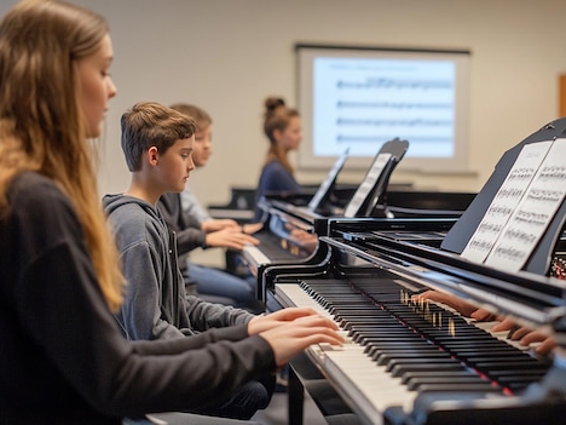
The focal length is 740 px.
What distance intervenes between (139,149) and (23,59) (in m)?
1.01

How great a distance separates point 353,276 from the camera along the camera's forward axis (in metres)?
2.15

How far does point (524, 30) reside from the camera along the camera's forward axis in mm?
6889

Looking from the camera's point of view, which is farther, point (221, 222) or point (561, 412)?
point (221, 222)

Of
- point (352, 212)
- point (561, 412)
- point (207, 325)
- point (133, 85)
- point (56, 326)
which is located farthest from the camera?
point (133, 85)

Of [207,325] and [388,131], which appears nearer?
[207,325]

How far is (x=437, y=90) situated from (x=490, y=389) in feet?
18.9

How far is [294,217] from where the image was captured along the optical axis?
3351 mm

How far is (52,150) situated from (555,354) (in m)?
0.79

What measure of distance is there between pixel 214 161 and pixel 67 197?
5.41 metres

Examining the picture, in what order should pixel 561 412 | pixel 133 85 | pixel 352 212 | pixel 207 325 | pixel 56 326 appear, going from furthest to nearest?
pixel 133 85 → pixel 352 212 → pixel 207 325 → pixel 561 412 → pixel 56 326

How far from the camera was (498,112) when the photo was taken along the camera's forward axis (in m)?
6.91

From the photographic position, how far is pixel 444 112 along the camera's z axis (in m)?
6.75

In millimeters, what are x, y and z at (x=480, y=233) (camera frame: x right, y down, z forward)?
(437, 45, 1637)

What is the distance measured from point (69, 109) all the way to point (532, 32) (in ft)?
21.4

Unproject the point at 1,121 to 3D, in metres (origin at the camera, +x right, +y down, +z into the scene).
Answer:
(-0.43, -0.14, 1.11)

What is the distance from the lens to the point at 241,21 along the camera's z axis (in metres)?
6.38

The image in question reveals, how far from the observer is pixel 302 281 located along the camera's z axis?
2234 millimetres

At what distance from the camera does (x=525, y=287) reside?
4.16ft

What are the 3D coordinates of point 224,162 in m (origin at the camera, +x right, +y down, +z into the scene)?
(-0.52, -0.44, 6.47)

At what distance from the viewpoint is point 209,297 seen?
374cm

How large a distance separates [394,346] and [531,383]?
303mm
